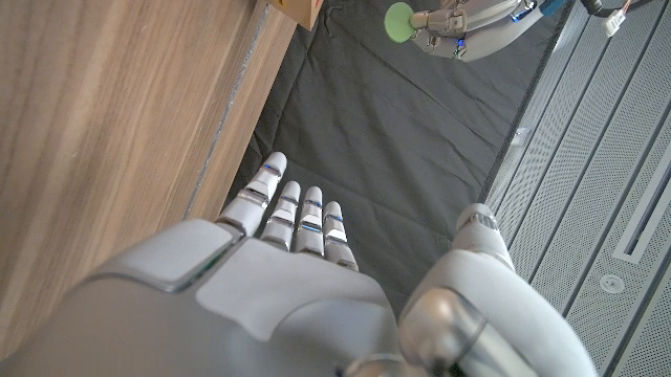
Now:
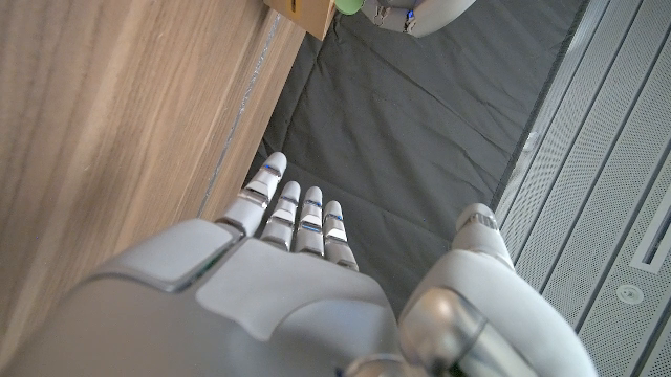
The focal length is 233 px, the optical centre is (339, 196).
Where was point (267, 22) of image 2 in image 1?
[255, 15]
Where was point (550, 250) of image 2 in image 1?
[539, 242]
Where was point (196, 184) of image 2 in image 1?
[185, 176]
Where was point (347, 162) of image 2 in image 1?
[338, 156]
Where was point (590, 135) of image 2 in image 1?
[578, 130]
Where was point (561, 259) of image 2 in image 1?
[548, 251]
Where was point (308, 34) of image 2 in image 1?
[299, 26]
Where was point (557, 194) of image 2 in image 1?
[545, 189]
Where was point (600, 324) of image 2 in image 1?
[583, 312]
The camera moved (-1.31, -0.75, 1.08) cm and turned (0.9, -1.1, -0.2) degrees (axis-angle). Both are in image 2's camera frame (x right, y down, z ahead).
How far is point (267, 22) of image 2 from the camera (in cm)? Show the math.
Match in image 1: (255, 15)
Lens distortion: small, but non-square pixels can throw off triangulation
Depth ≈ 34.6 cm
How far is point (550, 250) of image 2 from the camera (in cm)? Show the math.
Match in image 1: (539, 242)
Lens distortion: small
Without the rotation = (539, 242) rotated by (-0.9, 1.1, 0.2) degrees = (547, 247)
Shift in x = 547 − 550 = -3 px, too small to triangulate
Depth ≈ 135.7 cm
